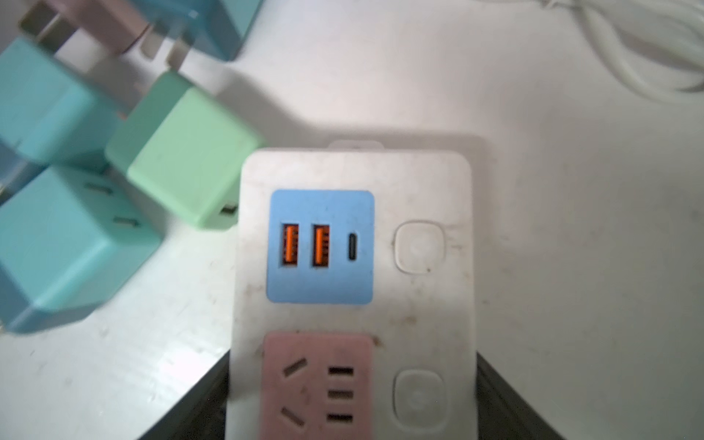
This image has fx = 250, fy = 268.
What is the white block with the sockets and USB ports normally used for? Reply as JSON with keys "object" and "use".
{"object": "power strip", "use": "powering and charging electrical devices"}

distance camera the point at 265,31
around 11.6 cm

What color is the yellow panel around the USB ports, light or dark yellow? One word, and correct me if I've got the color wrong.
Blue

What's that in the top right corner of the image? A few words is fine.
a white cable

